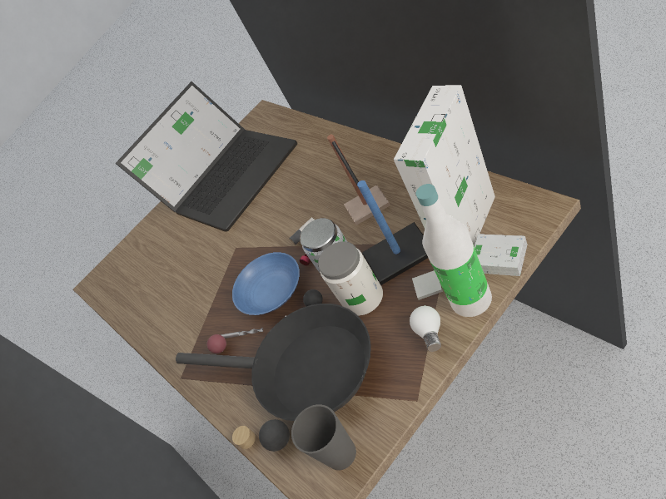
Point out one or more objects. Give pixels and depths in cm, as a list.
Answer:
- bottle (453, 257): 98.9 cm
- box (501, 254): 114.1 cm

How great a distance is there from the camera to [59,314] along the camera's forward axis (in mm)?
2763

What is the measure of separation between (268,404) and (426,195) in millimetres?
493

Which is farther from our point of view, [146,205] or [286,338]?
[146,205]

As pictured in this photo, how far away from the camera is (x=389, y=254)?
1263mm

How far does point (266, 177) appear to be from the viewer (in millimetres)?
1581

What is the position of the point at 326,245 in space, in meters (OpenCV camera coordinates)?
(-0.012, -0.007, 1.209)

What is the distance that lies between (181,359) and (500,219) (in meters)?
0.688

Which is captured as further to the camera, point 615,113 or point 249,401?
point 615,113

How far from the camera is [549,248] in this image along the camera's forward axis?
3.823 feet

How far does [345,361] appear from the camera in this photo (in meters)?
1.161

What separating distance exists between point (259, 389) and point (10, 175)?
3.269 meters

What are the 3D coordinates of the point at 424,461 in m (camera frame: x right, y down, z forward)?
(0.253, 0.588, 1.726)

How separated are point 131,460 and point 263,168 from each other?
0.773m

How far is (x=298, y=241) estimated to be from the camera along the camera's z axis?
4.593 ft

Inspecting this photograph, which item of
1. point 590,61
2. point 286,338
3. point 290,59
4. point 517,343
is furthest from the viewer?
point 517,343

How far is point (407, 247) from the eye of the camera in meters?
1.255

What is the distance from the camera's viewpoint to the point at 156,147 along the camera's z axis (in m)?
1.641
